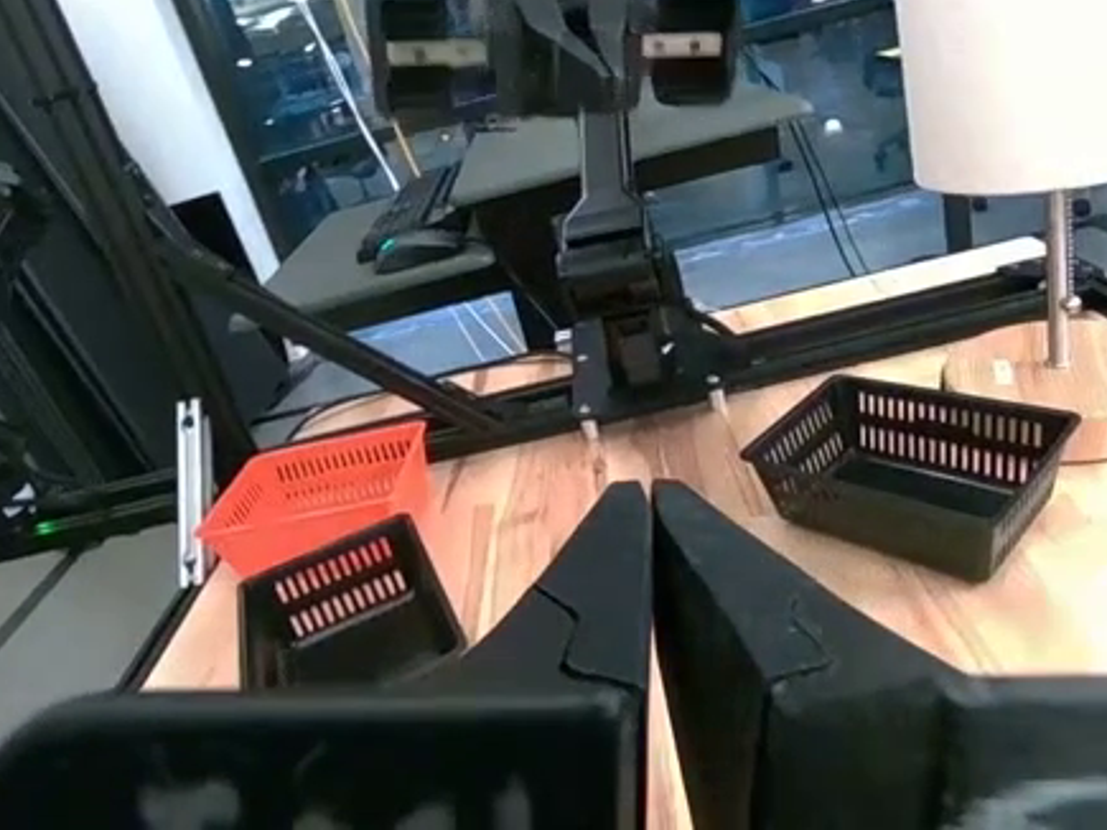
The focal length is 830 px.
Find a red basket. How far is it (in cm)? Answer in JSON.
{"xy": [321, 487], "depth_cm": 65.9}
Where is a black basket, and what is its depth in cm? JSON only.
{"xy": [909, 469], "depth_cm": 53.1}
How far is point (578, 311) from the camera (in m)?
0.680
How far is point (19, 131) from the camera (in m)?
2.732
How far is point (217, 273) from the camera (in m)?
0.654
